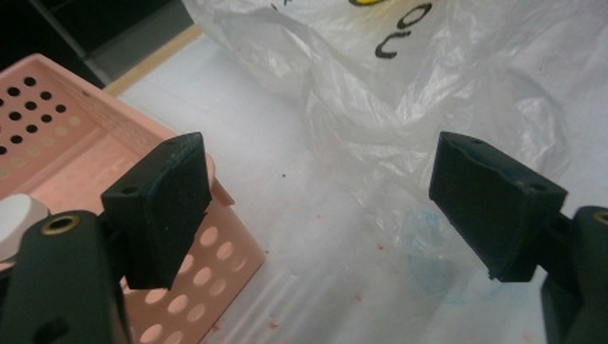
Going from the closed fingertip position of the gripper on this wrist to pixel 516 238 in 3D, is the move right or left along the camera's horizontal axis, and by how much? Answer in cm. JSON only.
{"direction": "right", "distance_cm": 4.4}

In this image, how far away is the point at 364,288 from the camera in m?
0.157

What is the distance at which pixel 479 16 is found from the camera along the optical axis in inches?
10.18

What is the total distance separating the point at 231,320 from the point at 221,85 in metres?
0.232

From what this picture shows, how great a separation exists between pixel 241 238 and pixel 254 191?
0.066 meters

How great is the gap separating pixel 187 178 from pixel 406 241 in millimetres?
121

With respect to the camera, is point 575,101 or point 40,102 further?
point 40,102

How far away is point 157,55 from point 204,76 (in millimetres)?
177

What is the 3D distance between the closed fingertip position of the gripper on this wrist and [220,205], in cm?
5.0

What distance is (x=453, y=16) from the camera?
26.9 cm

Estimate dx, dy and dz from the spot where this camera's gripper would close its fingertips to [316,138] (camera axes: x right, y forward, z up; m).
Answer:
(0.004, 0.124, 0.021)

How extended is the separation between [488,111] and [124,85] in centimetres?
43.7

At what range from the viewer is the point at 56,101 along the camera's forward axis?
0.961 ft

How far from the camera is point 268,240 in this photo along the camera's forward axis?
0.189 m

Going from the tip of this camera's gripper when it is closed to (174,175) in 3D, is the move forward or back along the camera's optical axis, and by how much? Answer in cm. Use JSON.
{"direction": "back", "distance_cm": 2.5}

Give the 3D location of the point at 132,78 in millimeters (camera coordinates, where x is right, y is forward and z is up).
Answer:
(-241, 433, 133)

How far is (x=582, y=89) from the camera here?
0.193 meters

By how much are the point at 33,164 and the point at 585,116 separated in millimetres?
441

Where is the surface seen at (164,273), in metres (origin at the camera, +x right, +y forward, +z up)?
(-0.035, 0.076, -0.025)

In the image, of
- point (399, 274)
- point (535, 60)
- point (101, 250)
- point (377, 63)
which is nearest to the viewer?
point (101, 250)

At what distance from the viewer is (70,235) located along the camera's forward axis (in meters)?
0.065

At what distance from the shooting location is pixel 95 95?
0.623 feet

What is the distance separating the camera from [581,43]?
0.217 m

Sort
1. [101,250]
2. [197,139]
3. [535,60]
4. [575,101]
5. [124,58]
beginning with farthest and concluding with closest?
1. [124,58]
2. [535,60]
3. [575,101]
4. [197,139]
5. [101,250]

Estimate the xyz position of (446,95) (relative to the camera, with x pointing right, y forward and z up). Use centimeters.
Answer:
(10.0, 21.9, 5.5)

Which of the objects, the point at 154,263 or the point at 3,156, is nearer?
the point at 154,263

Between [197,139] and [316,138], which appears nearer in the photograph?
[197,139]
